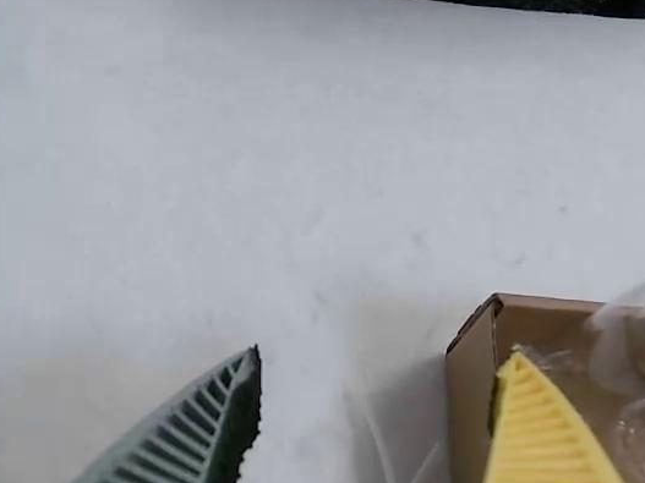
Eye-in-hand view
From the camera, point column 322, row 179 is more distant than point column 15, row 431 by 61 millimetres.
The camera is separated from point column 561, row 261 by 233 millimetres.
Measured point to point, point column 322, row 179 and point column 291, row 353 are 74 millimetres apart.
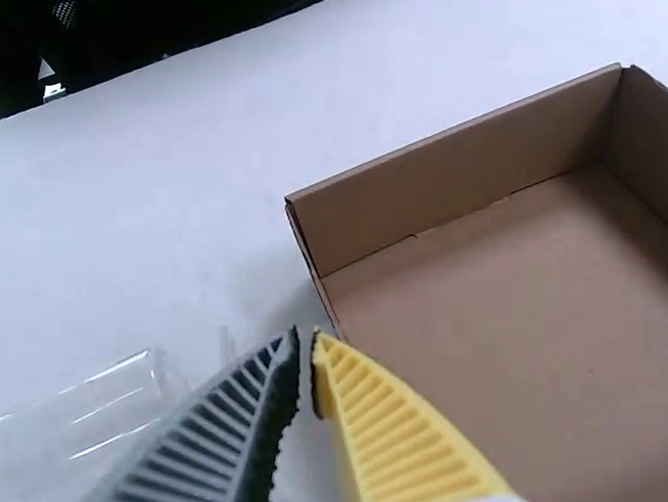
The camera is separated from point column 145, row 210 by 326 millimetres.
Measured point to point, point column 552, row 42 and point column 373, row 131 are 139 millimetres apart.
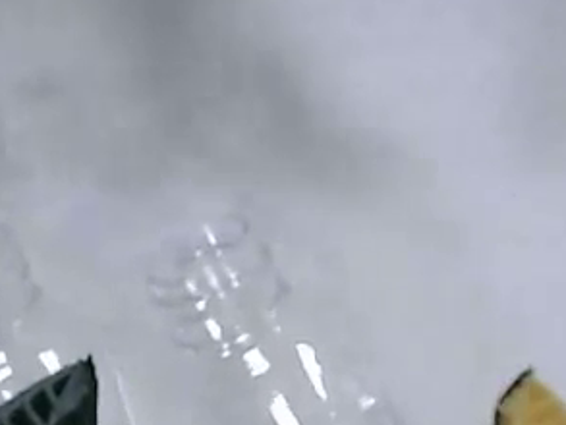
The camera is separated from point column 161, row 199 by 139 millimetres.
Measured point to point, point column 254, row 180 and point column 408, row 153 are 23 millimetres apart.
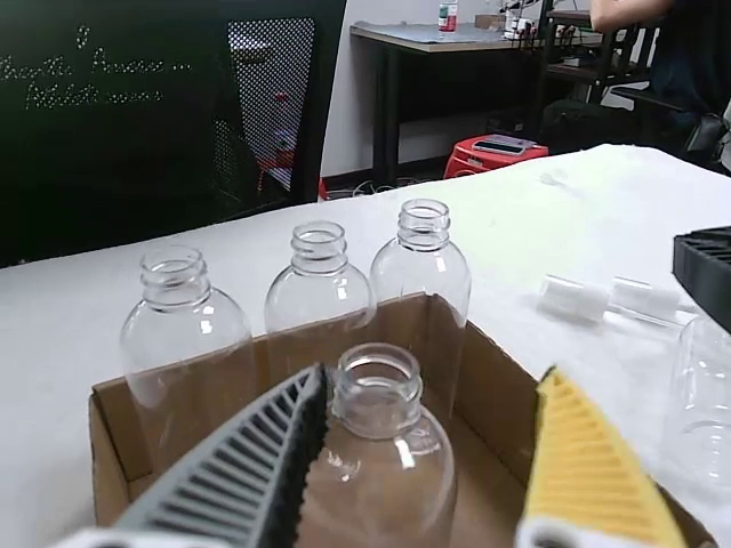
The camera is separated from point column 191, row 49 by 500 millimetres.
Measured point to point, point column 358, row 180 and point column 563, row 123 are 828 millimetres apart.
